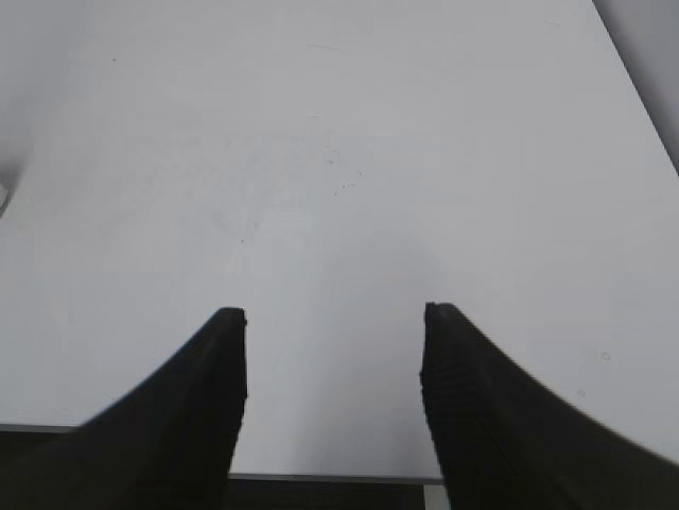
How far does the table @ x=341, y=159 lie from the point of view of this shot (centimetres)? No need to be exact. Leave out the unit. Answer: 47
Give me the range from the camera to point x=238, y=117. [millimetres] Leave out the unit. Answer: 504
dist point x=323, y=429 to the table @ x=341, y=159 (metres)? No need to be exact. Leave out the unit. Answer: 0.24
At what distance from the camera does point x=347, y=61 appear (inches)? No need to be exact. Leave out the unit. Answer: 22
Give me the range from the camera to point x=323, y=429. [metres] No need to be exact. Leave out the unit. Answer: 0.33
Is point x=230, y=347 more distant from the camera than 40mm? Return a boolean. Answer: True
